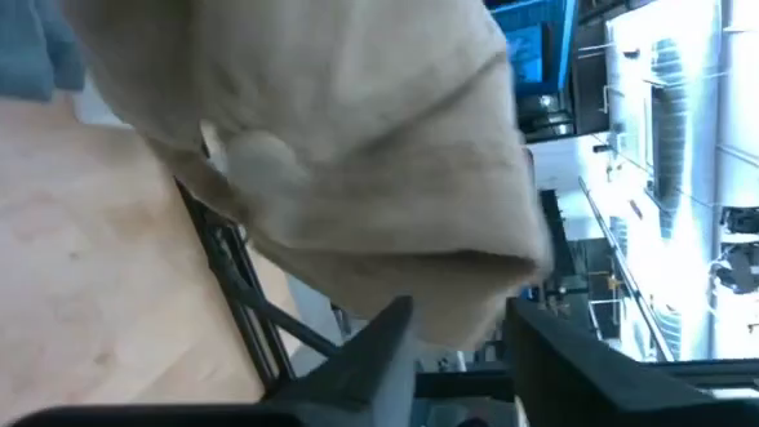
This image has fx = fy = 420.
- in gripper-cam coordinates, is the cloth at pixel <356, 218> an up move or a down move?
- Up.
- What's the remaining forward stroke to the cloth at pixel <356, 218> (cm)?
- 3.0 cm.
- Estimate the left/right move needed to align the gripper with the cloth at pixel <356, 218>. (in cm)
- 2.9 cm left.
